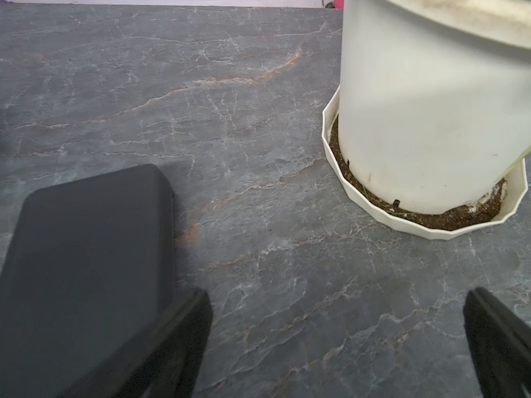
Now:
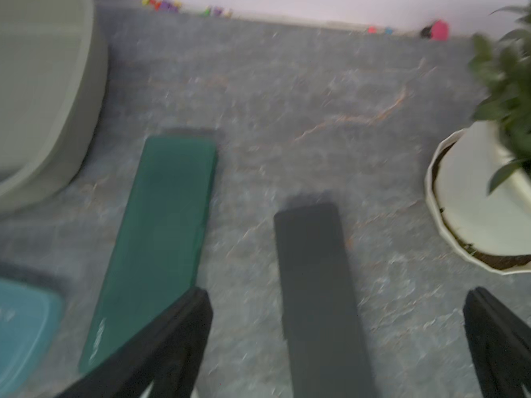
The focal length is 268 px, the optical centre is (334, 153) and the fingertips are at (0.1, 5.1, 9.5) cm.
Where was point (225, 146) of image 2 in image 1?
[10, 127]
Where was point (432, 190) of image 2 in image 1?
[333, 143]
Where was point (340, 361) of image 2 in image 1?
out of view
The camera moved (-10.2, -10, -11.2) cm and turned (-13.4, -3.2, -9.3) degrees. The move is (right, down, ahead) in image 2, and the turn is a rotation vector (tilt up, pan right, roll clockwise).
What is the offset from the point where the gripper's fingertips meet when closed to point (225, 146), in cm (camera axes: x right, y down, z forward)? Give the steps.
Same point in image 1: (10, 127)
Lens distortion: small
Corrected for the turn = (10, 127) rotated by (13.4, 3.2, 9.3) degrees = (36, 12)
Disparity in x = 36 - 225 = -189 px
Pixels from centre = 36 - 334 = -298 px
Depth = (focal length · move right - pixels from centre · move ahead) / disparity = (268 · (-10.2) - (-298) · (-11.2)) / (-189) = (-2733.6 - 3337.6) / (-189) = -6071.2 / (-189) = 32.1 cm
Right of the camera = (x - centre x) · depth / focal length = (225 - 334) · 32.1 / 268 = -13.1 cm
Down from the camera = (y - centre y) · depth / focal length = (146 - 153) · 32.1 / 268 = -0.8 cm
Offset = (right, down, depth) - fingertips = (-13.1, -0.8, 32.1) - (0.1, 5.1, 9.5) = (-13.2, -5.9, 22.6) cm
Between the fingers? no
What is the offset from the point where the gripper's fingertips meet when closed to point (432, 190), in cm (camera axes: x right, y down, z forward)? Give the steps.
Same point in image 1: (333, 143)
Lens distortion: small
Corrected for the turn = (333, 143) rotated by (13.4, 3.2, 9.3) degrees = (355, 80)
Disparity in y = 80 - 190 = -110 px
Pixels from centre = 80 - 153 = -73 px
Depth = (focal length · move down - pixels from centre · move ahead) / disparity = (268 · (-10) - (-73) · (-11.2)) / (-110) = (-2680 - 817.6) / (-110) = -3497.6 / (-110) = 31.8 cm
Right of the camera ≈ 11.6 cm
Down from the camera ≈ 4.1 cm
Offset = (right, down, depth) - fingertips = (11.6, 4.1, 31.8) - (0.1, 5.1, 9.5) = (11.5, -1.0, 22.3) cm
Between the fingers? no
